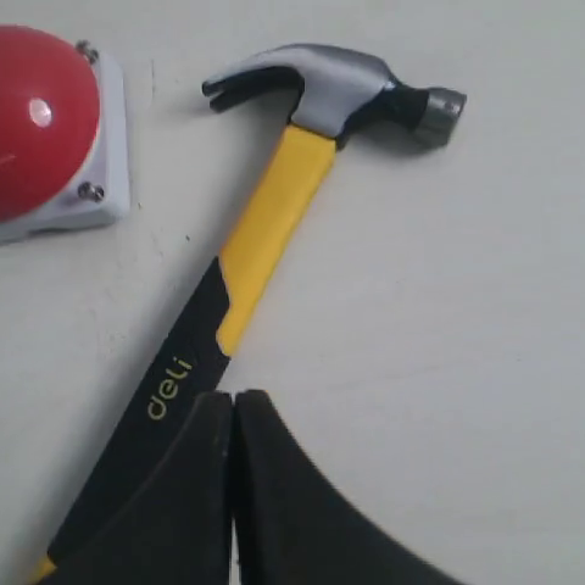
If the gripper moved left, as seen from its wrist camera, would that carry it toward the red button seen at x=0, y=110?
Yes

In a copy of this image mirrored left-to-right, is the red button seen at x=0, y=110 to the left or right of the hammer seen at x=349, y=90?
Right

From the viewpoint of someone looking back toward the camera, is the yellow-and-black handle seen at x=189, y=365 left of the hammer seen at x=349, y=90?
No

Nudging the yellow-and-black handle seen at x=189, y=365 so it sits further from the image's vertical centre line means moving it which way, left or right?
Left

Scanning this photo from bottom to top, which do you reach first, the red button seen at x=0, y=110 or the yellow-and-black handle seen at x=189, y=365?
The yellow-and-black handle

When a scanner sweeps this picture from top to bottom, does it reach the yellow-and-black handle seen at x=189, y=365 earlier than the red button seen at x=0, y=110?
No

